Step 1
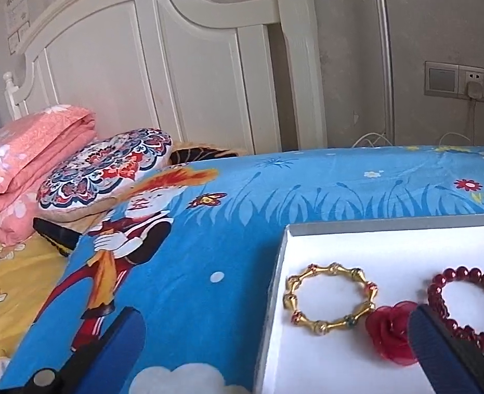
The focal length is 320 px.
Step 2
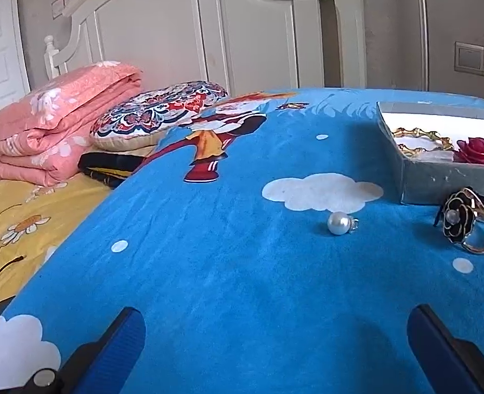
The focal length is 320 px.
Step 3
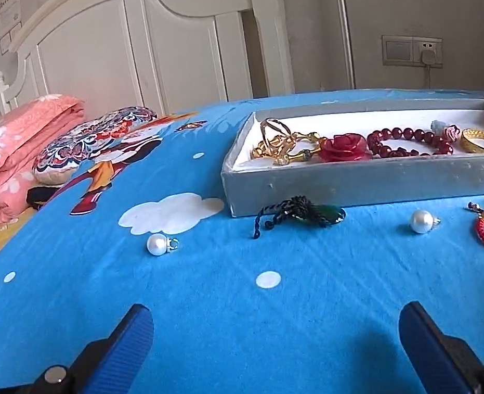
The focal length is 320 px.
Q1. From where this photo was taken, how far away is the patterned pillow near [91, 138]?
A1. about 703 millimetres

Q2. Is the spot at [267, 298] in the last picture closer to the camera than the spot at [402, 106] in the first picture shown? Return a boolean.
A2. true

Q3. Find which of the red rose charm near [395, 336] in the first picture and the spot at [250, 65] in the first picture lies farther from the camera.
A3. the spot at [250, 65] in the first picture

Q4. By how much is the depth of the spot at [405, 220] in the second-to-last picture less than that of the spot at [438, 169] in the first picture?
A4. 189 millimetres

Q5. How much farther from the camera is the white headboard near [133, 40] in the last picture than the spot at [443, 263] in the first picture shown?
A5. 748 millimetres

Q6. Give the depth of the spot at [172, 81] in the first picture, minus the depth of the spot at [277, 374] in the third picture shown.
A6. 806 millimetres

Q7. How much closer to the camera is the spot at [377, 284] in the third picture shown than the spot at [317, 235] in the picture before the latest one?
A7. 50 millimetres

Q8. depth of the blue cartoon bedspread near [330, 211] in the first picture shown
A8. about 341 millimetres

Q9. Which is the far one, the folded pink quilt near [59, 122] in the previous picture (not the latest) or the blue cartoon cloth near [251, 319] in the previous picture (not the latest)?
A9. the folded pink quilt

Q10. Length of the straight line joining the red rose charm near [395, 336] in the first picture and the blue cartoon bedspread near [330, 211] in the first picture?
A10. about 185 millimetres

